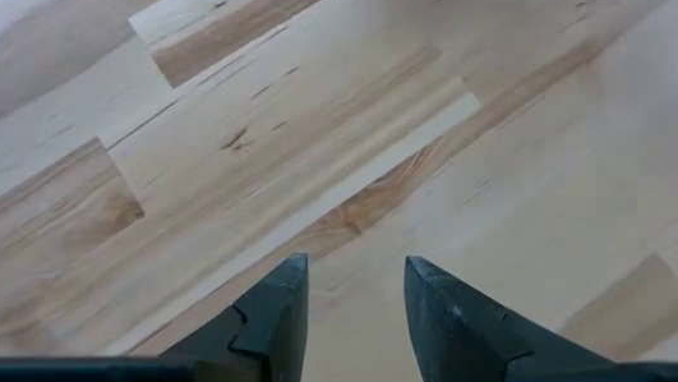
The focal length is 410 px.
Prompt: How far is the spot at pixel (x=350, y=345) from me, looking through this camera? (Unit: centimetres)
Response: 17 centimetres.

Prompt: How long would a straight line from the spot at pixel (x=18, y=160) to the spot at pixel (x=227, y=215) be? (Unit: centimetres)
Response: 10 centimetres.

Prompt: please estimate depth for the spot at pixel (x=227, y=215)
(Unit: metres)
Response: 0.18 metres.

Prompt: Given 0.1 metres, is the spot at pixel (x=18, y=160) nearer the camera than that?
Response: No.

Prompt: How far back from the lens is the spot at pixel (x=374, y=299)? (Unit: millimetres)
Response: 172 millimetres.

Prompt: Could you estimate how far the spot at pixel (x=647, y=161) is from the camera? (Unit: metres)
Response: 0.19 metres.

